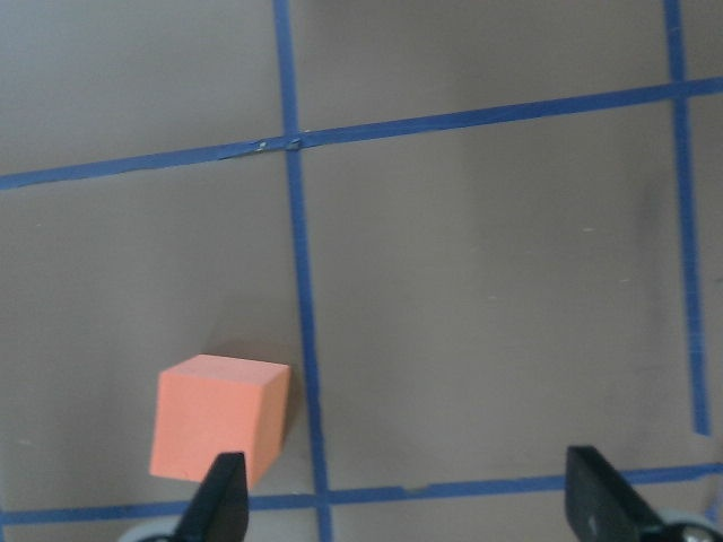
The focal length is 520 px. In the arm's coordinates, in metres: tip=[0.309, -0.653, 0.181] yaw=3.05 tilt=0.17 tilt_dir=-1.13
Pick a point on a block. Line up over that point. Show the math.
Block: at (219, 405)
Going straight down, the gripper lands at: (410, 373)
Gap right in the picture ~ -0.105 m
Gap up in the picture ~ -0.009 m
Picture right, in the arm's axes = (cos(yaw), sin(yaw)) = (cos(3.05), sin(3.05)) = (-0.996, 0.091)
Picture up, in the arm's axes = (-sin(yaw), cos(yaw)) = (-0.091, -0.996)
Move = gap right * picture right + gap up * picture up = -0.105 * (-0.996, 0.091) + (-0.009) * (-0.091, -0.996) = (0.105, -0.001) m
Target = tip + move = (0.309, -0.653) + (0.105, -0.001) = (0.414, -0.654) m
Length of the move = sqrt(0.105**2 + (-0.001)**2) = 0.105 m
Already lined up (within 0.02 m)? 0.105 >= 0.02, so no
